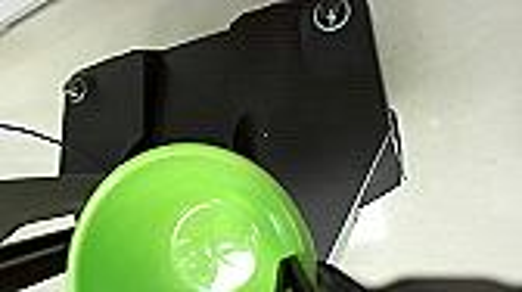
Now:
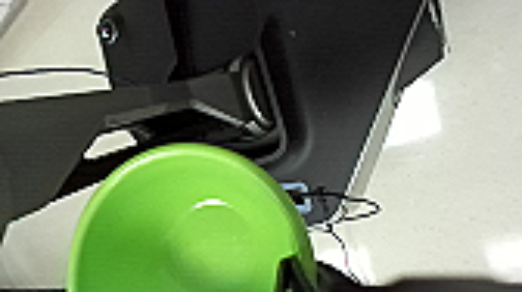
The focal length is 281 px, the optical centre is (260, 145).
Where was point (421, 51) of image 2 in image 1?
[384, 175]
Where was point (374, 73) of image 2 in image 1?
[339, 188]
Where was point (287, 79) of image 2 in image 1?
hidden
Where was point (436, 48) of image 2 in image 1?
[396, 174]
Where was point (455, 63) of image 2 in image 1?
[407, 182]
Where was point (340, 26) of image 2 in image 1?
[311, 137]
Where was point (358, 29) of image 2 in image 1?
[328, 144]
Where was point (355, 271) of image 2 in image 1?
out of view
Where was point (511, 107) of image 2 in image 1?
[455, 232]
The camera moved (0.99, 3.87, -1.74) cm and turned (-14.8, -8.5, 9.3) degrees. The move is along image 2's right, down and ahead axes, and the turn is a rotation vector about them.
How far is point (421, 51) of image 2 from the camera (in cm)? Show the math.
Same point in image 1: (384, 175)
Lens distortion: small
Without the rotation = (384, 175) rotated by (14.8, 8.5, -9.3) degrees = (438, 75)
Parallax in y = 75 − 51 = 24 px
Pixels from centre = 75 − 145 = -70 px
Depth = (focal length × move down − pixels from centre × move ahead) ÷ parallax = (281 × 3.87 − (-70) × (-1.74)) ÷ 24 = (1087.47 − 121.8) ÷ 24 = 965.67 ÷ 24 = 40.2 cm
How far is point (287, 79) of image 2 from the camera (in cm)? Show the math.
Same point in image 1: hidden, so can't triangulate
Depth ≈ 43.8 cm
